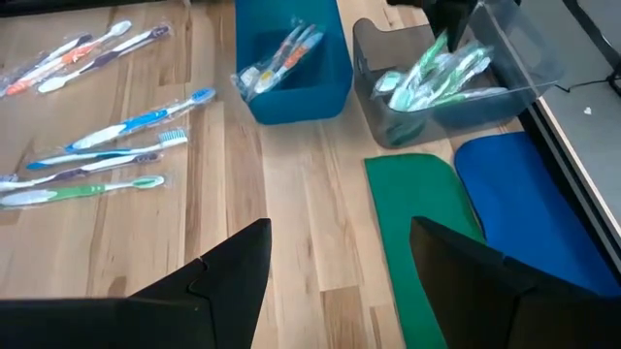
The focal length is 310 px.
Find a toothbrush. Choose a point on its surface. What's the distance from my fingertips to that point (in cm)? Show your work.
Where the fingertips would meet: pixel (346, 227), depth ≈ 10.9 cm
Toothbrush: pixel (204, 95), depth ≈ 40.3 cm
Forward = object depth − fingertip depth = 40.3 − 10.9 = 29.4 cm
Right of the fingertips ≈ -15.5 cm
Down from the fingertips ≈ -12.0 cm
Distance = √(forward² + right² + down²) = √(29.4² + (-15.5)² + (-12.0)²) = 35.3 cm
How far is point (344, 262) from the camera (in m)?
0.315
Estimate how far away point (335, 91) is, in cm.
34.1
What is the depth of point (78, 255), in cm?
32.2
